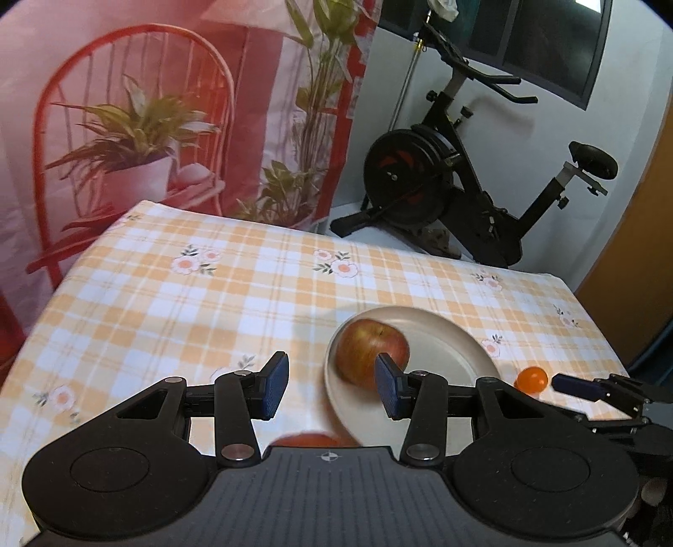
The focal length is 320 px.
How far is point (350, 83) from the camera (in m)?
0.806
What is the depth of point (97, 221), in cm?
43.2
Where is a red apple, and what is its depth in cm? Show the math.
Pixel: (365, 338)
Edges: (360, 386), (383, 323)
Size in the image = sqrt((383 - 360)^2 + (386 - 323)^2) = 67 px
Physical size ≈ 5.9 cm
Depth = focal length * physical size / size in the image = 320 * 5.9 / 67 = 28.2 cm
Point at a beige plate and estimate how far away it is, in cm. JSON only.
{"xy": [442, 348], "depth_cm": 34.6}
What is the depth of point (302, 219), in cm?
99.0
